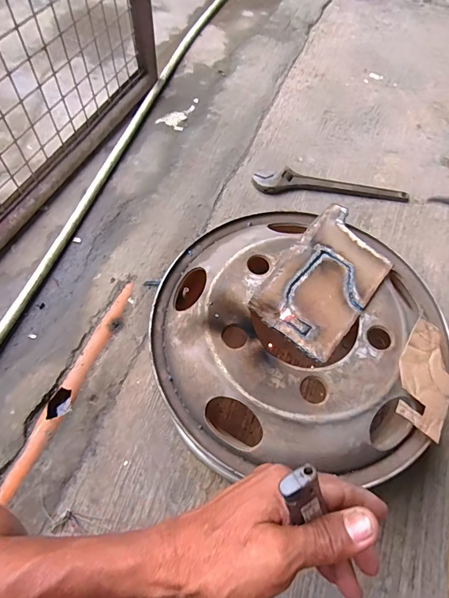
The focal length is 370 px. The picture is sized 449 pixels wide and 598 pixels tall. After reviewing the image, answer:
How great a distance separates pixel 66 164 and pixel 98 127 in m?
0.142

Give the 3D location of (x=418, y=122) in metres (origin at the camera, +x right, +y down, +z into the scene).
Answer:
(0.572, -0.523, 1.095)

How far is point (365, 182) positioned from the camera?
96.4cm

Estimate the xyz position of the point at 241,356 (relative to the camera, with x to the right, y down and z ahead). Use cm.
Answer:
(2.3, 7.6, 48.4)

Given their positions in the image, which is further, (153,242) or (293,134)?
(293,134)

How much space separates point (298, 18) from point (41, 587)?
169.0cm

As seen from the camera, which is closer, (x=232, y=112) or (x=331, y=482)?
(x=331, y=482)

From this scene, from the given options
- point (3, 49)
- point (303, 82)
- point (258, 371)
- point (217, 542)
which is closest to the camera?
point (217, 542)

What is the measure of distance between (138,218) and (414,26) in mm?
1361

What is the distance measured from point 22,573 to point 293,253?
46.8 centimetres

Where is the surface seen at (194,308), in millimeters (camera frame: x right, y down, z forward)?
(-44, 13, 529)

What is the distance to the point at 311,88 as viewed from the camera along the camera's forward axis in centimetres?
116.5

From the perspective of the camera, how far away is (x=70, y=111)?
844mm

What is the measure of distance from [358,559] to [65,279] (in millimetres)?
686

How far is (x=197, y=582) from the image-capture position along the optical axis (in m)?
0.212

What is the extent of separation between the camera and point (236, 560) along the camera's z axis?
21.0cm

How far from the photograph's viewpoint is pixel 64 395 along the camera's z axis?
2.135ft

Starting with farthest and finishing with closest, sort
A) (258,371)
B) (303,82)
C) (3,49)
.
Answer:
(303,82) > (3,49) > (258,371)

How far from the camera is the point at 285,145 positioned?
1006 millimetres

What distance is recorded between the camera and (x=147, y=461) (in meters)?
0.606

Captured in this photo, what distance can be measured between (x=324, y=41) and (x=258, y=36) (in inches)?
9.42

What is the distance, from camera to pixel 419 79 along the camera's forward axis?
1221 mm

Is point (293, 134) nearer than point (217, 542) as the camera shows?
No
